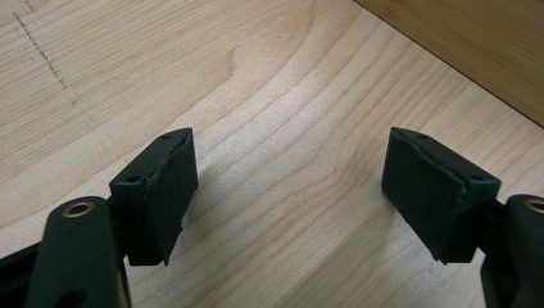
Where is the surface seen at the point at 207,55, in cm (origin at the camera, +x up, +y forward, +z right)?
(4.6, 13.1, -3.1)

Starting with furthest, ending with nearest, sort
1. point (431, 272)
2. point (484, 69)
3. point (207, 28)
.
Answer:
1. point (207, 28)
2. point (484, 69)
3. point (431, 272)

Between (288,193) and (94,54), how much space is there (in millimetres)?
114

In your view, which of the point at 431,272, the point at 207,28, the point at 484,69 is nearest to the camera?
the point at 431,272

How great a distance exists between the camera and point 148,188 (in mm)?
63

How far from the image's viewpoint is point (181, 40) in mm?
135

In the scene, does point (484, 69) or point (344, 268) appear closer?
point (344, 268)

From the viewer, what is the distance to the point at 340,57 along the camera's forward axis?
131 millimetres

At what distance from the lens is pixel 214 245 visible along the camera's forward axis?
0.313 feet

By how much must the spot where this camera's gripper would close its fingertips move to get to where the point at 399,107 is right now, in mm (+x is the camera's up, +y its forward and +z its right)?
(16, 12, 50)

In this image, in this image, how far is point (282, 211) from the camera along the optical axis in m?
0.101

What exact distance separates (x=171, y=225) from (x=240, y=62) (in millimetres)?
83

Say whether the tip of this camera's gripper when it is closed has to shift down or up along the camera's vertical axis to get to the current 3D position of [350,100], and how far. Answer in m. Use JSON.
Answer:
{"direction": "up", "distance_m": 0.019}

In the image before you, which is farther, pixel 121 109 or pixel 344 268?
pixel 121 109

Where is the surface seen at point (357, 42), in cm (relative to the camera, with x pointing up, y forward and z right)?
(5.4, 13.5, 4.1)

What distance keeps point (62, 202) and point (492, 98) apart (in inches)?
7.13

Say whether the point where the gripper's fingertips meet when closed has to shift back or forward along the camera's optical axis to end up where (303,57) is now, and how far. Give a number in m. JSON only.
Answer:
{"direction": "forward", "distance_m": 0.023}

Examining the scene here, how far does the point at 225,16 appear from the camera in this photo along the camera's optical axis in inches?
5.60

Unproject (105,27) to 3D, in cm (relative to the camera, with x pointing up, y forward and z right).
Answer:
(6.4, 13.9, -8.4)

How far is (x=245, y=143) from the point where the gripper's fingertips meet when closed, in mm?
16

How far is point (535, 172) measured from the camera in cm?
10.8

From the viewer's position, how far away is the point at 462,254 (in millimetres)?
68

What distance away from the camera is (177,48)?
0.133 meters

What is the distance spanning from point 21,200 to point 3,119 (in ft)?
0.133

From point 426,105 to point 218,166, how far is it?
0.301 ft

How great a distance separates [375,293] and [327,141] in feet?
0.184
